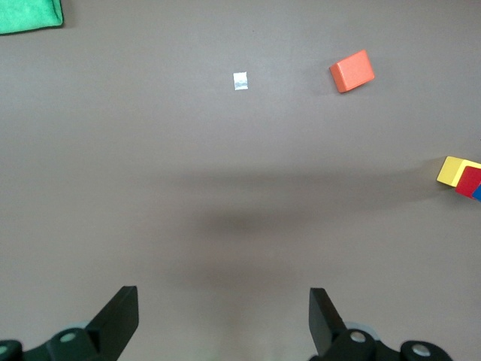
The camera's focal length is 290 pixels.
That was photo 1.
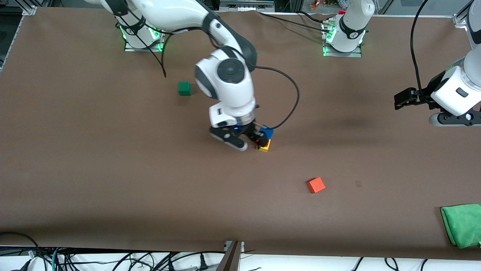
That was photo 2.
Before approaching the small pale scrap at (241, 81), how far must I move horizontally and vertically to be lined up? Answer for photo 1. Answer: 0.6 centimetres right, then 21.6 centimetres up
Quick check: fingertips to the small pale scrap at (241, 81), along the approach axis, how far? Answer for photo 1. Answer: 38.9 centimetres
